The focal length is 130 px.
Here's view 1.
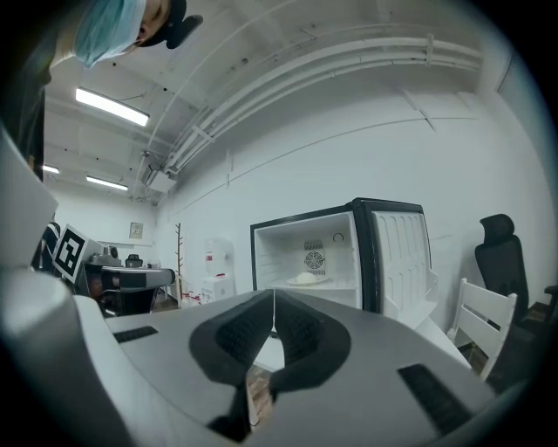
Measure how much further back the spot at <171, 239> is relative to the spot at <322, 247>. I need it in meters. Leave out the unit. 2.12
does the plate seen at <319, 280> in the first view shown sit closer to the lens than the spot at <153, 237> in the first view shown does yes
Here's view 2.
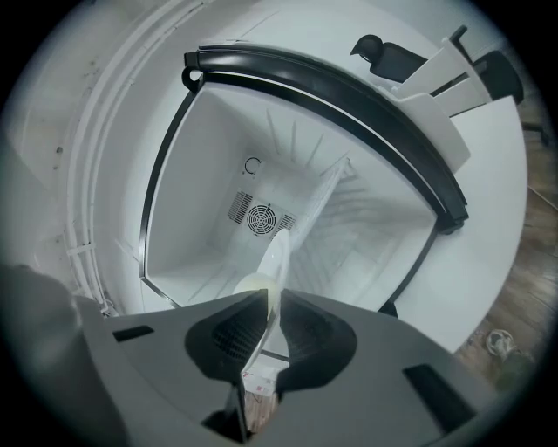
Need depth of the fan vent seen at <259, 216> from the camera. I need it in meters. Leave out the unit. 0.36
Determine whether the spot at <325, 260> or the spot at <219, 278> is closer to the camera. spot at <219, 278>
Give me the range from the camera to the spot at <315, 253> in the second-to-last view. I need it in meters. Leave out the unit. 0.59
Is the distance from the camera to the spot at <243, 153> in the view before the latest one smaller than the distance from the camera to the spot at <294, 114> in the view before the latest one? no
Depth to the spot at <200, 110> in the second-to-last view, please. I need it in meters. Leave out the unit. 1.57
